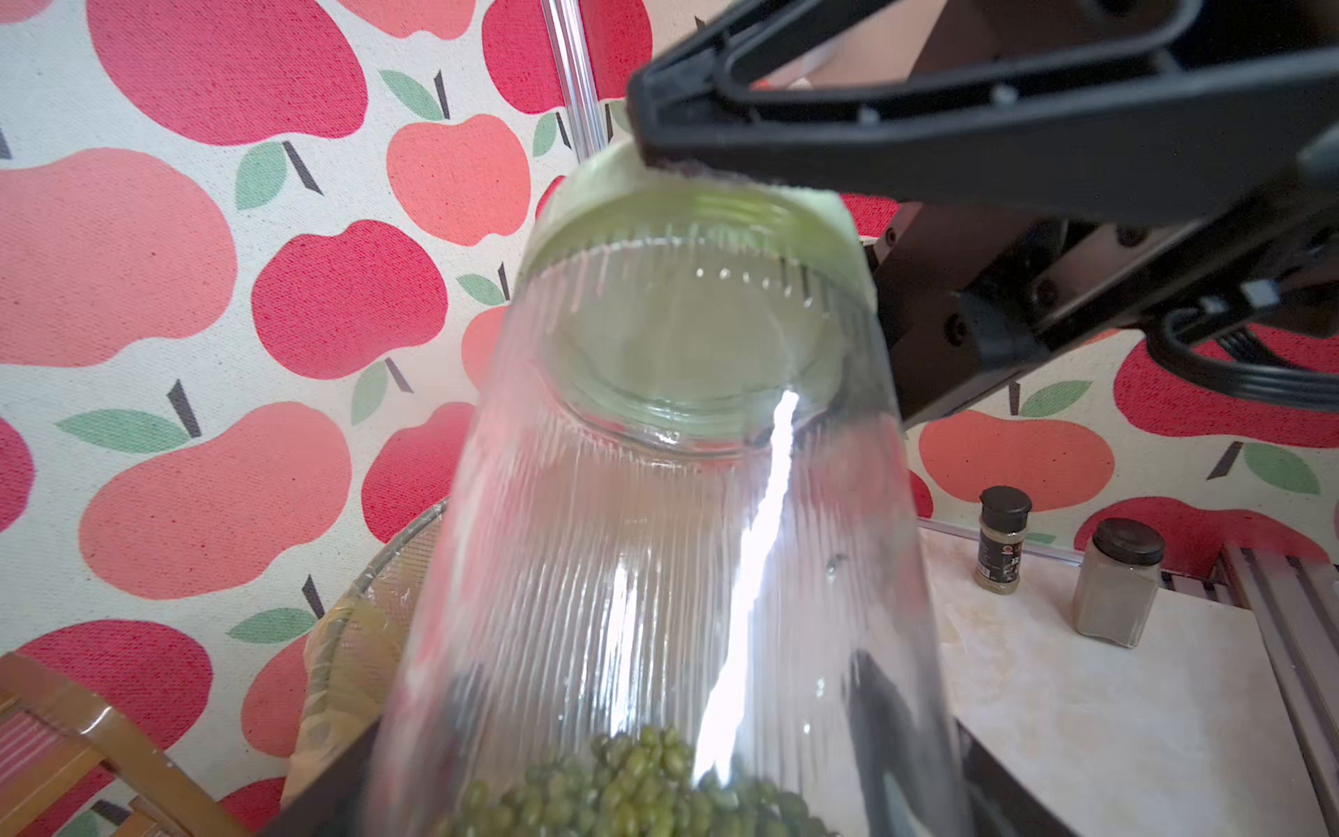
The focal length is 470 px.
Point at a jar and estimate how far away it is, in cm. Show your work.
Pixel: (1118, 585)
Edges: (1102, 639), (1137, 521)
Apparent span = sqrt((1137 - 1102)^2 + (639 - 521)^2) = 123 px
Actual span: about 11.0 cm
Distance = focal length * actual span / apparent span = 470 * 11.0 / 123 = 42.0 cm
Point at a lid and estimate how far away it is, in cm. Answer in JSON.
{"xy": [1127, 542], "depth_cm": 39.2}
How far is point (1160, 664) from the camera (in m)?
0.408
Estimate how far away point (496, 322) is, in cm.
61.9
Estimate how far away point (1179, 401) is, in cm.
45.3
